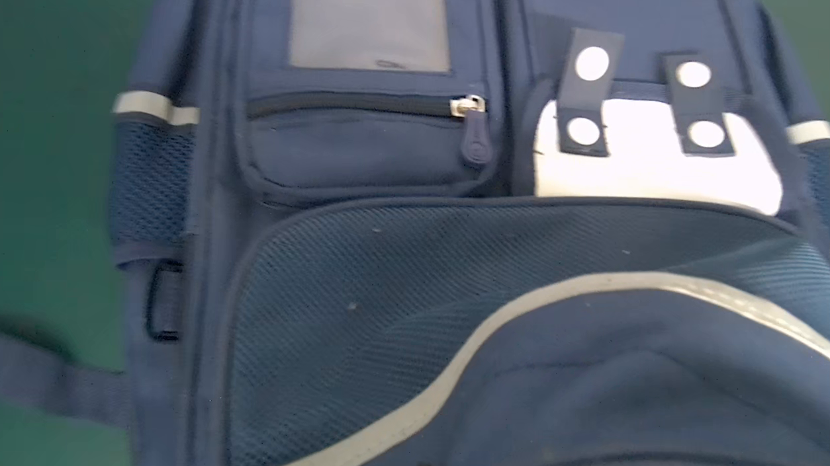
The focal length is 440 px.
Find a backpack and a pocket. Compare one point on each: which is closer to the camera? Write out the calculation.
Backpack: at (392, 223), depth: about 17.1 cm
Pocket: at (370, 71), depth: about 21.2 cm
Depths: 17.1 < 21.2
Answer: backpack
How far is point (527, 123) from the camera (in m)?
0.207
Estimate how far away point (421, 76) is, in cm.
21.3
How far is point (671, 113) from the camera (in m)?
0.219
